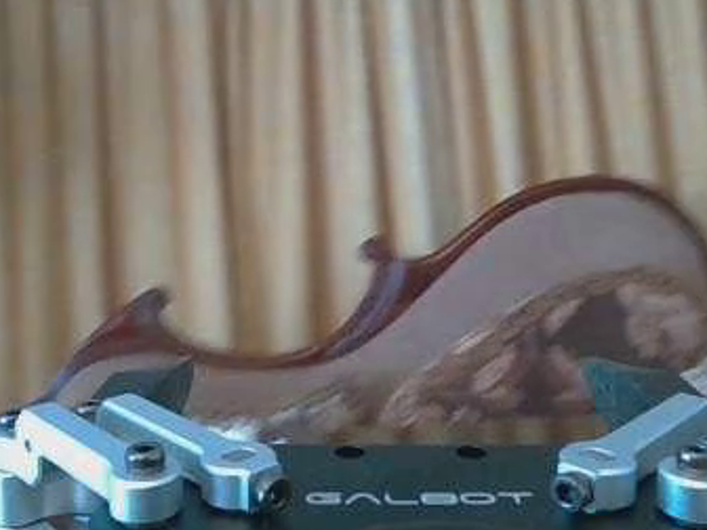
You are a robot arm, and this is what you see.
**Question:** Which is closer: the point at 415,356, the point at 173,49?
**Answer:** The point at 415,356

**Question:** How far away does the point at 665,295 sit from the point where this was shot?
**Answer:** 1.73 meters

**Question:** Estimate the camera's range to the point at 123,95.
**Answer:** 2.60 meters

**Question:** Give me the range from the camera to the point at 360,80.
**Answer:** 2.54 meters

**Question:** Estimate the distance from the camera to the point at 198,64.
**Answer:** 2.57 meters

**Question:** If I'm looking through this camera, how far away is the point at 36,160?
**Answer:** 2.63 meters

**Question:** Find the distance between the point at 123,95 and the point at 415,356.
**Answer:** 1.33 meters

